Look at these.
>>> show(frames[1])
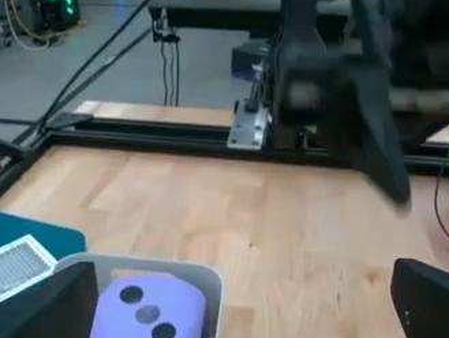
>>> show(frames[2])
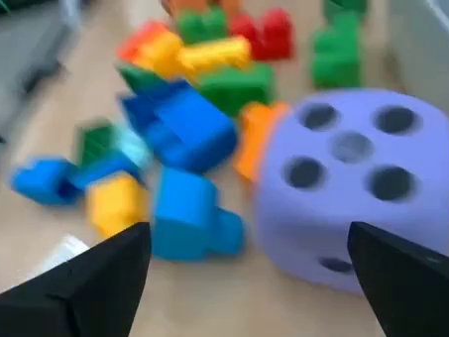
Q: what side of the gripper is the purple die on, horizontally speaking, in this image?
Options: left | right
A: right
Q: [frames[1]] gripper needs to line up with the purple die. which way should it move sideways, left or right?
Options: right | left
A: left
